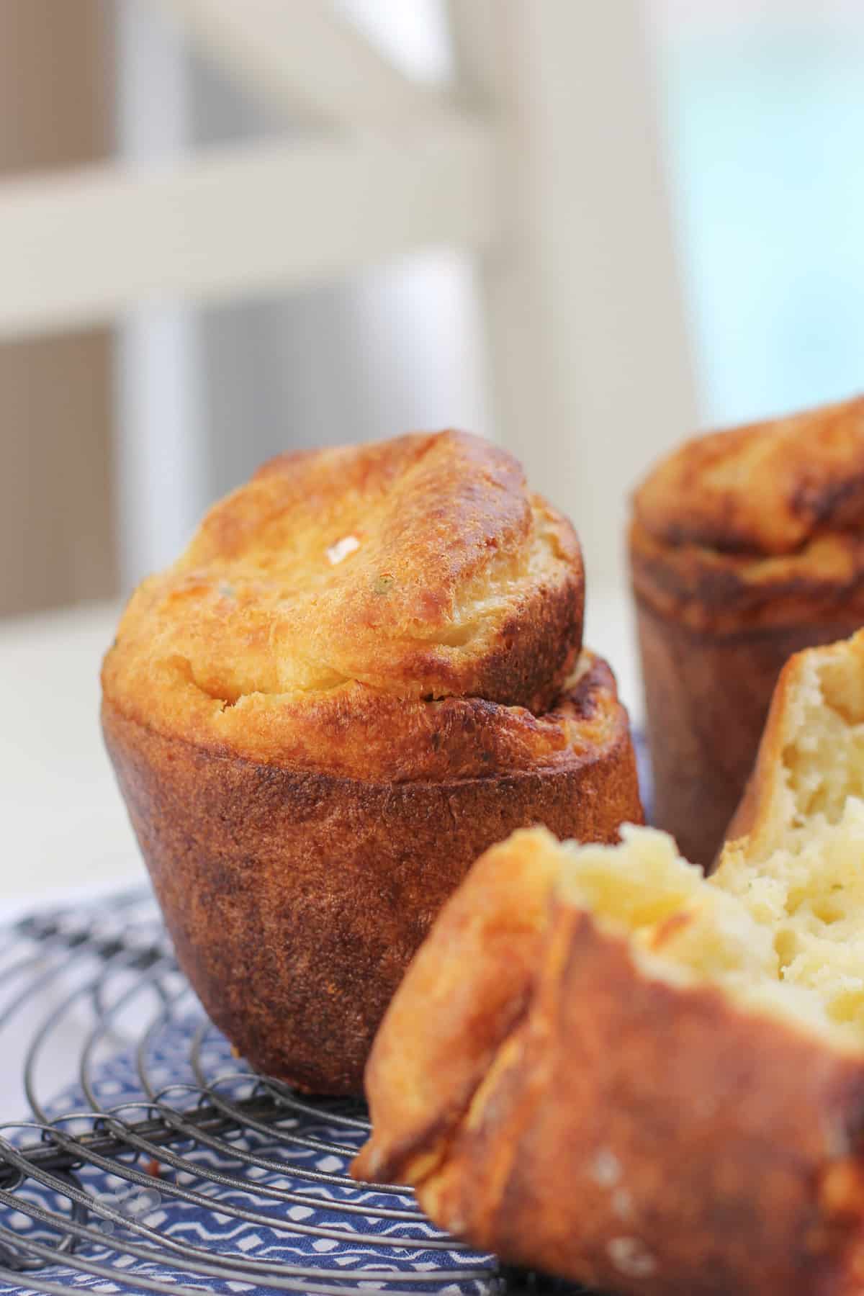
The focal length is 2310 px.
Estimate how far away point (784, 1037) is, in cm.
23.6
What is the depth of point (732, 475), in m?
0.391
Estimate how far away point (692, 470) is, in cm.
40.0
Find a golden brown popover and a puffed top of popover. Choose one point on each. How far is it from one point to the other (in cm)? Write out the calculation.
Golden brown popover: at (351, 727), depth ~ 29.9 cm
Puffed top of popover: at (359, 610), depth ~ 29.9 cm
Difference in the image plane ~ 1.5 cm
Depth difference = 29.9 - 29.9 = 0.0 cm
Distance = sqrt(difference in the image plane**2 + depth difference**2) = sqrt(1.5**2 + 0.0**2) = 1.5 cm
